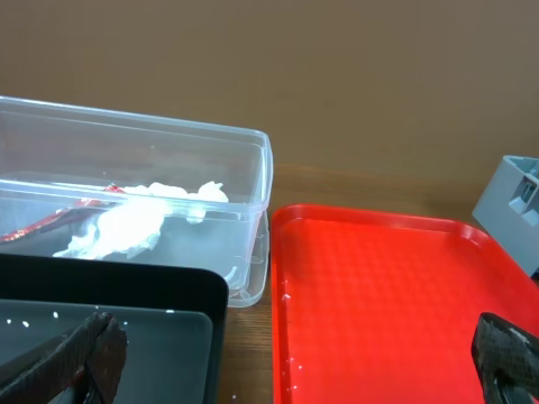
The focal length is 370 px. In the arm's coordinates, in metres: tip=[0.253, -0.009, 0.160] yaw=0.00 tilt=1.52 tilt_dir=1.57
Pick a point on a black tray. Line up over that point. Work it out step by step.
Black tray: pixel (35, 286)
Where the gripper would land: below the image
Error right in the image ≈ -0.186 m
Error up in the image ≈ 0.150 m
Image right, in the arm's axes = (cos(yaw), sin(yaw)) = (cos(0.00), sin(0.00)) = (1.000, 0.000)
Image up, in the arm's axes = (-sin(yaw), cos(yaw)) = (0.000, 1.000)
Move = error right · image right + error up · image up = -0.186 · (1.000, 0.000) + 0.150 · (0.000, 1.000) = (-0.186, 0.150) m
New position = tip + move = (0.253, -0.009) + (-0.186, 0.150) = (0.067, 0.141) m
Distance to move = √((-0.186)² + 0.150²) = 0.239 m
Already lined up (within 0.02 m)? 0.239 ≥ 0.02, so no
